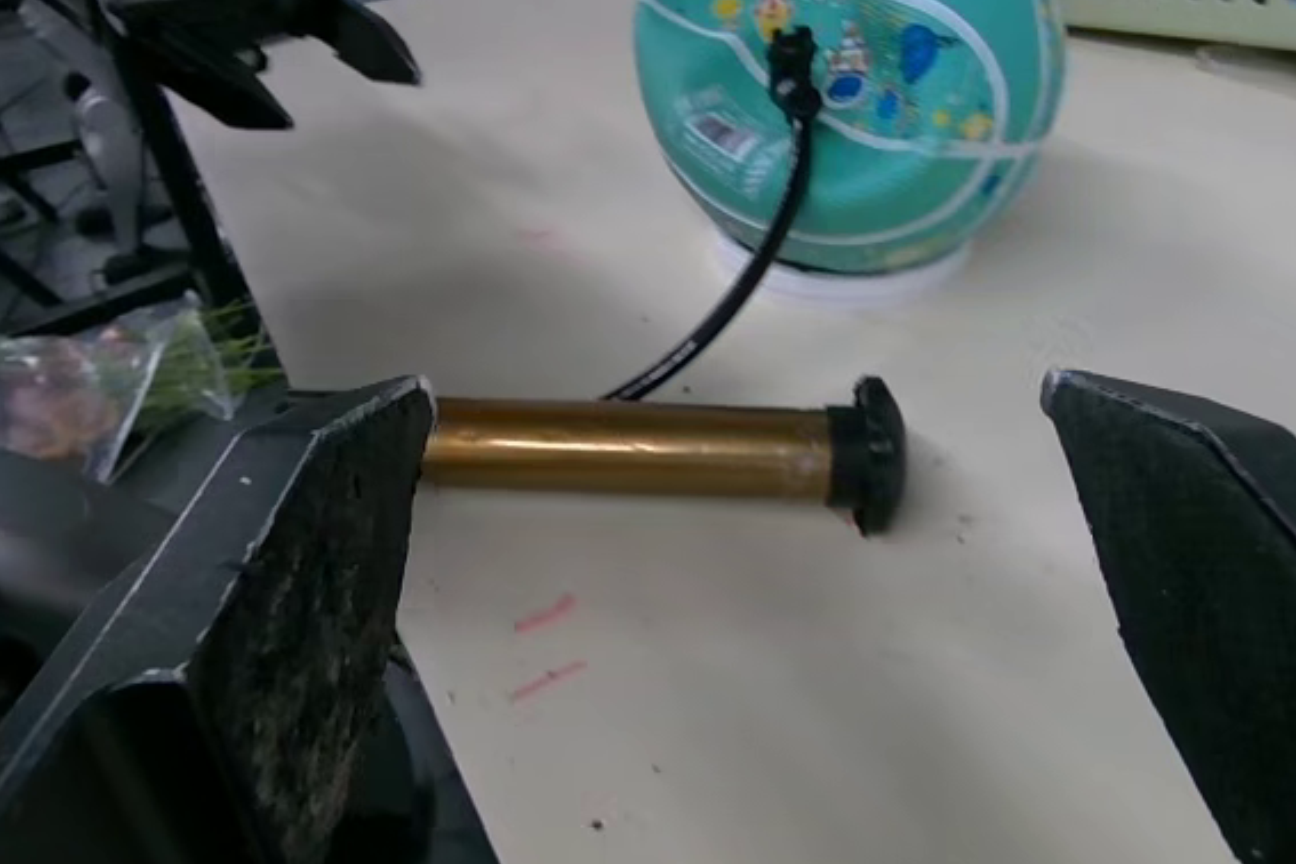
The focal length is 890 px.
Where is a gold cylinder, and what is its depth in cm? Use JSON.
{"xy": [494, 444], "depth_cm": 26.9}
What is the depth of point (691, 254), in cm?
40.6
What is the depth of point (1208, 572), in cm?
7.3
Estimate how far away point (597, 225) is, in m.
0.435
